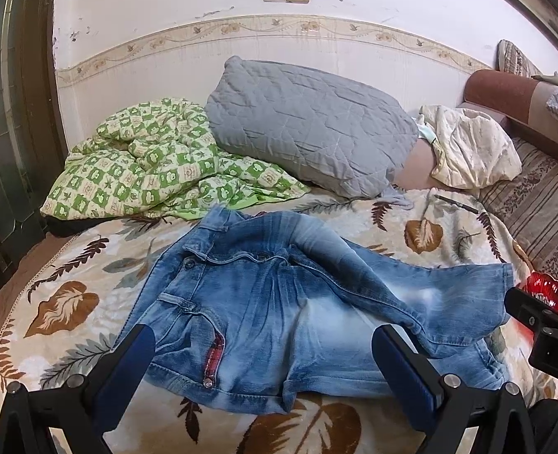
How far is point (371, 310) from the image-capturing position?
0.29m

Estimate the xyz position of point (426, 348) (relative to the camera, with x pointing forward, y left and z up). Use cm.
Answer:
(24.3, -18.1, -13.9)

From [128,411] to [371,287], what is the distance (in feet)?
1.05

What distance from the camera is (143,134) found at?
0.60 metres

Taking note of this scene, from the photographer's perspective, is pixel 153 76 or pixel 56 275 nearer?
pixel 56 275

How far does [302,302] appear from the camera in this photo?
31.1 centimetres

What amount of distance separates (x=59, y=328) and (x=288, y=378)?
337mm

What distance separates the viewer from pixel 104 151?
557 millimetres

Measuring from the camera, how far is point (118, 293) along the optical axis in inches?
12.93

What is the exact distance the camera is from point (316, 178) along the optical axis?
629mm

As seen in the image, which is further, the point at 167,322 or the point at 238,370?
the point at 167,322

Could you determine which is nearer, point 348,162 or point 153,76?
point 348,162

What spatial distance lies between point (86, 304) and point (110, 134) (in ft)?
1.66

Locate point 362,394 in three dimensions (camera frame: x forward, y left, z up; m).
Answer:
(0.195, -0.083, -0.156)

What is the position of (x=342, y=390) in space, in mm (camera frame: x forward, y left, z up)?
(190, -60, -145)

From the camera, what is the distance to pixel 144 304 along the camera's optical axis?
0.29 m

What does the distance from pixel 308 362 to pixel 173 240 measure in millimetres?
344

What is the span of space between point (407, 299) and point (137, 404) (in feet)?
1.19

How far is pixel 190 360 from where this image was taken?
0.23 meters

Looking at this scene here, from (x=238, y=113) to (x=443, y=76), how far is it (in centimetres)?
93.5

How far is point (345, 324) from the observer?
0.929 feet

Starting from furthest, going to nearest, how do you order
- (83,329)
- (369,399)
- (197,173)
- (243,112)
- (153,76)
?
(153,76), (243,112), (197,173), (83,329), (369,399)

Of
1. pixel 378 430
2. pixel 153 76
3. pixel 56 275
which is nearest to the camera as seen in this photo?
pixel 378 430
